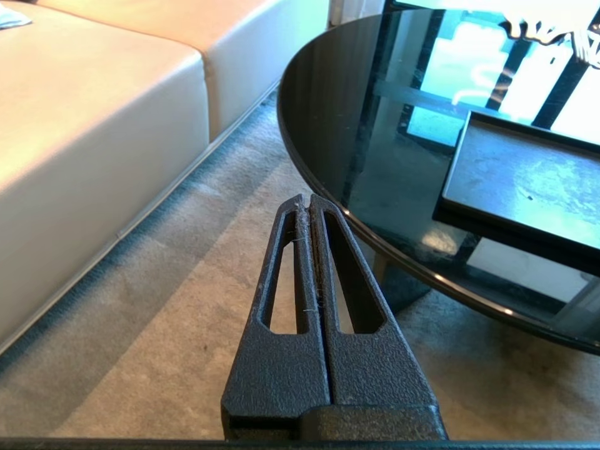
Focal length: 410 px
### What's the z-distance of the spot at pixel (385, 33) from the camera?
The photo places the spot at pixel (385, 33) at a depth of 36.7in.

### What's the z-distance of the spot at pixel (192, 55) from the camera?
The photo places the spot at pixel (192, 55) at a depth of 35.3in.

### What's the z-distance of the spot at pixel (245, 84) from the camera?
The photo places the spot at pixel (245, 84) at a depth of 45.1in.

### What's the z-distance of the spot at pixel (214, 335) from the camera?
The photo places the spot at pixel (214, 335) at a depth of 34.1in.

